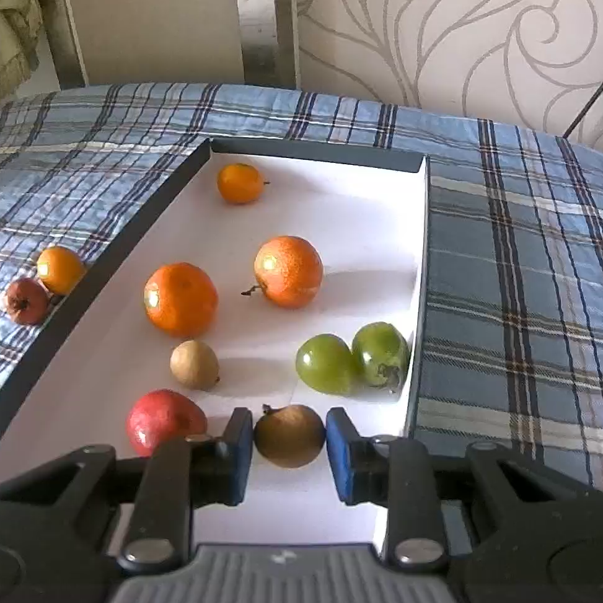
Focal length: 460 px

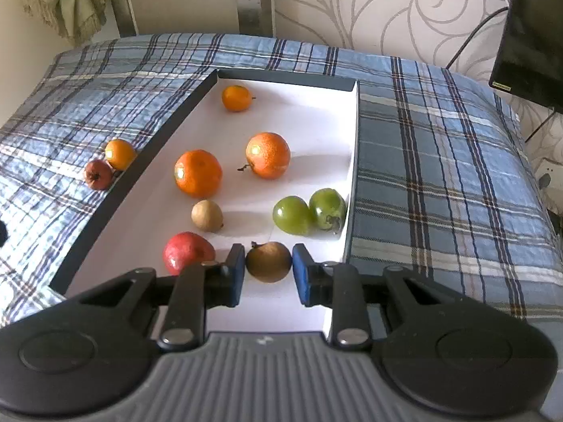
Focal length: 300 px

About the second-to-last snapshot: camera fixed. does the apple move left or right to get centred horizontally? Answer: Right
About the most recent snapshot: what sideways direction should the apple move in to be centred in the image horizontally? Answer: Right
